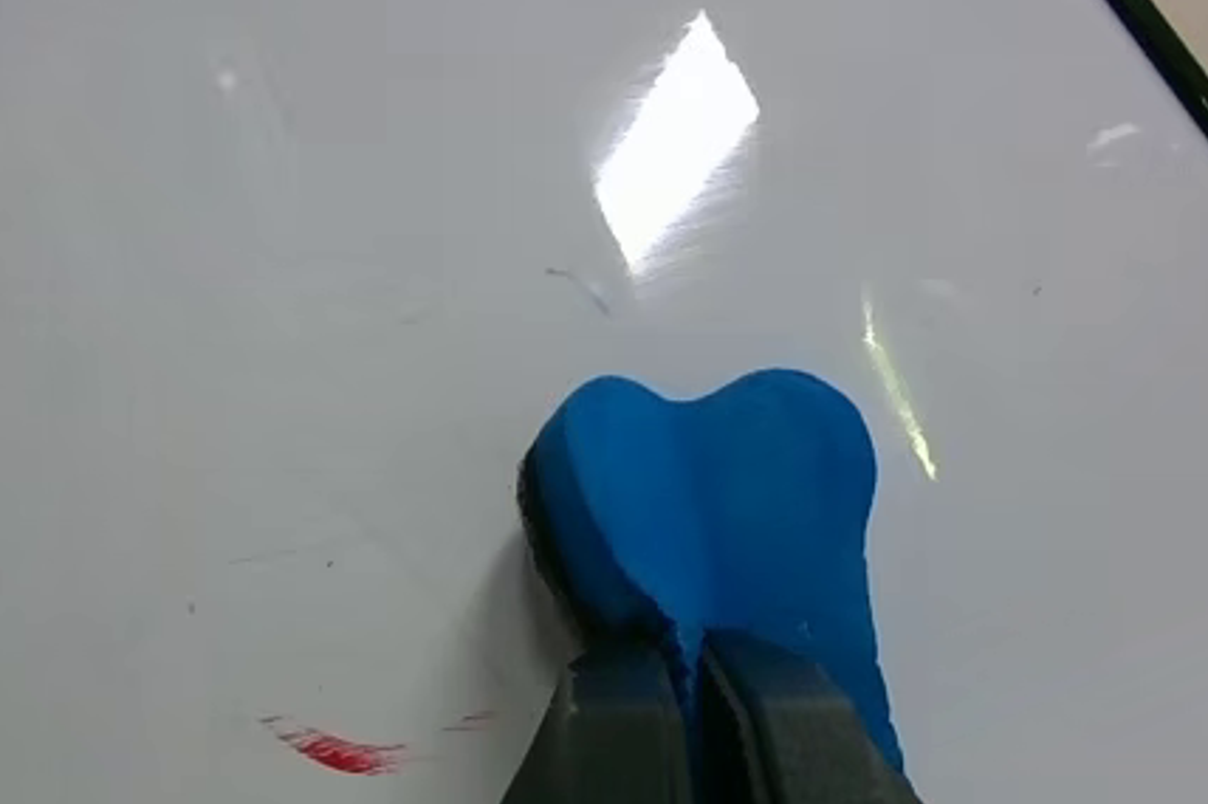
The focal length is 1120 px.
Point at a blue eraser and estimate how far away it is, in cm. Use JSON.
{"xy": [723, 537], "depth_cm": 10.8}
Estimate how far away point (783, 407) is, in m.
0.113
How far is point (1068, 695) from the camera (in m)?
0.121
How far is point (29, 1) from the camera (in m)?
0.142
